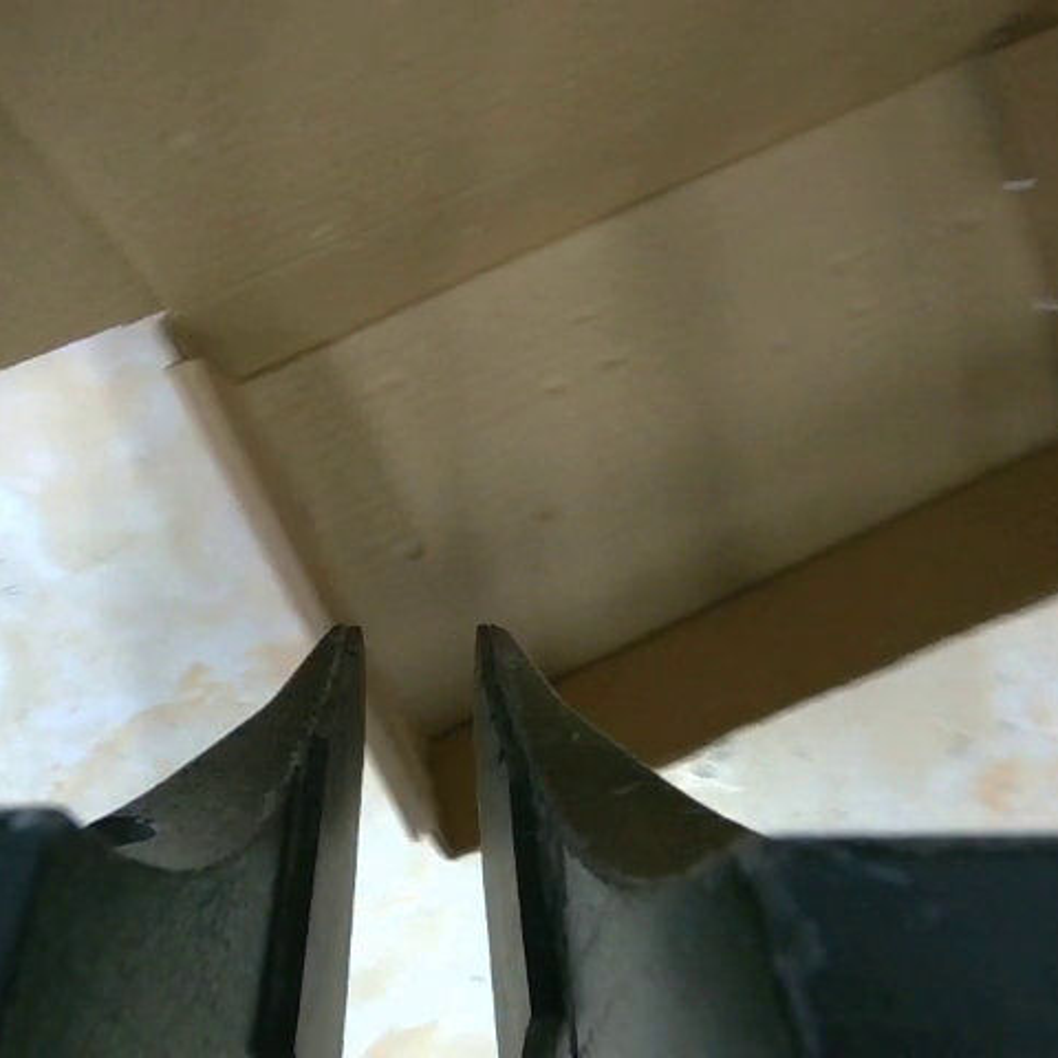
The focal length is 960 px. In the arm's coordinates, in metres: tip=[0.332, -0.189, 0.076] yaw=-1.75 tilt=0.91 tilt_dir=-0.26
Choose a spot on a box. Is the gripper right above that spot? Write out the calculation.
Box: at (693, 373)
Spot straight below the gripper: (389, 626)
Offset right in the image ≈ 0.066 m
Offset up in the image ≈ 0.057 m
Image right, in the arm's axes = (cos(yaw), sin(yaw)) = (cos(-1.75), sin(-1.75)) = (-0.178, -0.984)
Image up, in the arm's axes = (-sin(yaw), cos(yaw)) = (0.984, -0.178)
Move = offset right × image right + offset up × image up = 0.066 × (-0.178, -0.984) + 0.057 × (0.984, -0.178) = (0.044, -0.075) m
New position = tip + move = (0.332, -0.189) + (0.044, -0.075) = (0.376, -0.264) m
Distance to move = √(0.044² + (-0.075)²) = 0.087 m
Lined up (within 0.02 m)? 0.087 ≥ 0.02, so no
